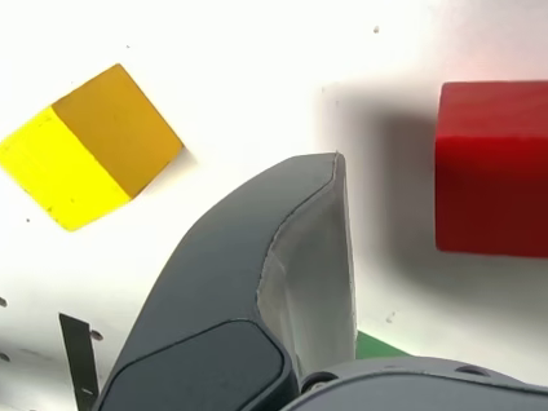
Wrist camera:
Q1. open gripper how much for the yellow cube @ x=93, y=149? Report lengths in inches.
A1. Close to 1.5 inches.

Q2. Taking depth into account, what's the distance between the black strip @ x=74, y=330 and the matte red cube @ x=513, y=142? Report lengths in inches.
A2. Roughly 11.3 inches.

Q3. So how long's the yellow cube @ x=93, y=149? Report lengths in inches.
A3. It comes to about 2.2 inches.

Q4. Tell me the distance from the viewpoint to the black strip. Report lengths in inches.
A4. Its depth is about 12.1 inches.

Q5. Do you think the yellow cube @ x=93, y=149 or the matte red cube @ x=513, y=142 is closer to the camera?
A5. Closer: the matte red cube

